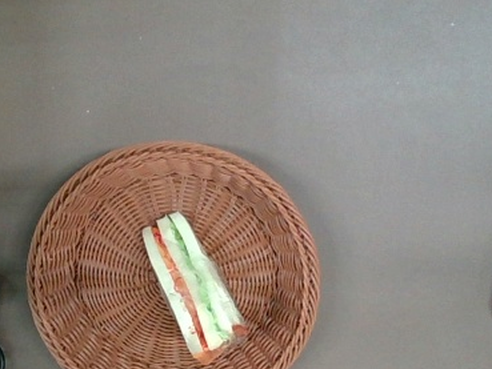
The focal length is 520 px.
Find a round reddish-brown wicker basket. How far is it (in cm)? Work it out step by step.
Position in the image: (80, 332)
Opposite edges: (27, 279), (319, 279)
Apparent size = 319 - 27 = 292 px
True size ~ 29.3 cm
Distance from the camera = focal length * true size / apparent size = 520 * 29.3 / 292 = 52.2 cm
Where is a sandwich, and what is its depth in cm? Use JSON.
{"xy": [194, 289], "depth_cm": 47.5}
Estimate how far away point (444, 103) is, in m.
0.519
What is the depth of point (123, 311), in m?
0.572
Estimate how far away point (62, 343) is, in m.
0.544
